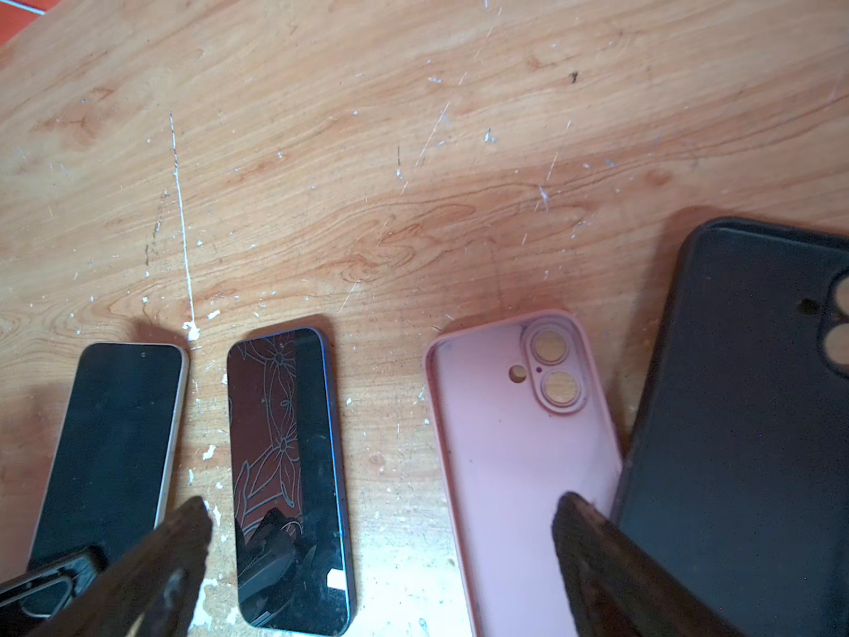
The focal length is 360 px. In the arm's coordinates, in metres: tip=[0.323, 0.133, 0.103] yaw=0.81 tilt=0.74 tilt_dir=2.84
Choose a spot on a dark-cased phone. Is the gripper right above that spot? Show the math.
Dark-cased phone: pixel (295, 574)
Spot straight below the gripper: (453, 455)
Error right in the image ≈ -0.086 m
Error up in the image ≈ -0.062 m
Image right, in the arm's axes = (cos(yaw), sin(yaw)) = (cos(0.81), sin(0.81)) = (0.689, 0.724)
Image up, in the arm's axes = (-sin(yaw), cos(yaw)) = (-0.724, 0.689)
Move = error right · image right + error up · image up = -0.086 · (0.689, 0.724) + (-0.062) · (-0.724, 0.689) = (-0.014, -0.105) m
Goal = tip + move = (0.323, 0.133) + (-0.014, -0.105) = (0.309, 0.028) m
Distance to move = √((-0.014)² + (-0.105)²) = 0.106 m
Lined up (within 0.02 m)? 0.106 ≥ 0.02, so no
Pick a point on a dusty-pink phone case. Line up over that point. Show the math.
Dusty-pink phone case: pixel (525, 449)
Spot straight below the gripper: (453, 455)
Error right in the image ≈ 0.033 m
Error up in the image ≈ 0.004 m
Image right, in the arm's axes = (cos(yaw), sin(yaw)) = (cos(0.81), sin(0.81)) = (0.689, 0.724)
Image up, in the arm's axes = (-sin(yaw), cos(yaw)) = (-0.724, 0.689)
Move = error right · image right + error up · image up = 0.033 · (0.689, 0.724) + 0.004 · (-0.724, 0.689) = (0.020, 0.027) m
Goal = tip + move = (0.323, 0.133) + (0.020, 0.027) = (0.343, 0.160) m
Distance to move = √(0.020² + 0.027²) = 0.034 m
Lined up already (within 0.02 m)? 0.034 ≥ 0.02, so no
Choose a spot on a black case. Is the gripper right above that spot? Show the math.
Black case: pixel (758, 496)
Spot straight below the gripper: (453, 455)
Error right in the image ≈ 0.113 m
Error up in the image ≈ -0.006 m
Image right, in the arm's axes = (cos(yaw), sin(yaw)) = (cos(0.81), sin(0.81)) = (0.689, 0.724)
Image up, in the arm's axes = (-sin(yaw), cos(yaw)) = (-0.724, 0.689)
Move = error right · image right + error up · image up = 0.113 · (0.689, 0.724) + (-0.006) · (-0.724, 0.689) = (0.082, 0.078) m
Goal = tip + move = (0.323, 0.133) + (0.082, 0.078) = (0.405, 0.211) m
Distance to move = √(0.082² + 0.078²) = 0.113 m
Lined up (within 0.02 m)? 0.113 ≥ 0.02, so no
